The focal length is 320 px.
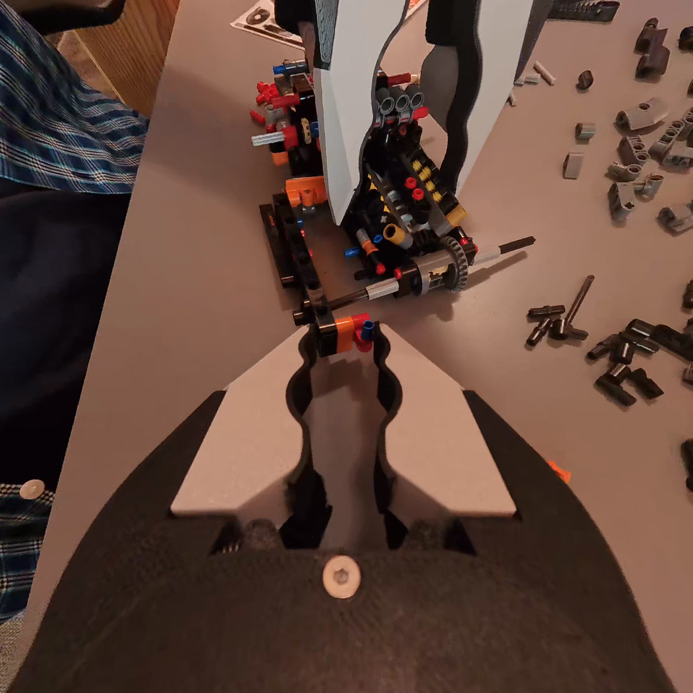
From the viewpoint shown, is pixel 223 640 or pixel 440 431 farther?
pixel 440 431

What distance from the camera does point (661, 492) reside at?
13.1cm

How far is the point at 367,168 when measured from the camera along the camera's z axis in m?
0.17

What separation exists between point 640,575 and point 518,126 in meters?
0.26

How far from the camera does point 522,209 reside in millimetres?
193

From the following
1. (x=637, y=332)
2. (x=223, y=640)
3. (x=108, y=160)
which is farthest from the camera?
(x=108, y=160)

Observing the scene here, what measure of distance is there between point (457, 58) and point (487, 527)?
7.76 inches

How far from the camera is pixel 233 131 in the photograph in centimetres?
25.2

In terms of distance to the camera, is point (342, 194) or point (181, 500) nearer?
point (181, 500)

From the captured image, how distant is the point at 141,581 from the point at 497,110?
212 millimetres

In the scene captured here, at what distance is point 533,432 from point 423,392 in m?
0.09

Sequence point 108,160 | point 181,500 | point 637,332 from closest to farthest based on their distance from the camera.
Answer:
point 181,500 < point 637,332 < point 108,160

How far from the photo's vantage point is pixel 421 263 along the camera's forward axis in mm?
156

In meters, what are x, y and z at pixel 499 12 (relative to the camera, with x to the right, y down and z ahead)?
(0.061, -0.132, 0.131)

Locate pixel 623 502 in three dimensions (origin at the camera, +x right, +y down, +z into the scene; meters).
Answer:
(0.116, 0.065, 0.131)

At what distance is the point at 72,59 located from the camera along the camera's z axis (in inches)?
32.29

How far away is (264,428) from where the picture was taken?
0.08 m

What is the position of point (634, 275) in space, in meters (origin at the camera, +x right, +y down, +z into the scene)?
(0.151, -0.037, 0.169)

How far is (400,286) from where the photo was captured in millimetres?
161

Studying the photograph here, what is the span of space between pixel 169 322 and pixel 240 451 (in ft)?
0.49

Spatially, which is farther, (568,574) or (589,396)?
(589,396)

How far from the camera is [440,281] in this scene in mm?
166

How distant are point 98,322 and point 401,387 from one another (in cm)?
21.4
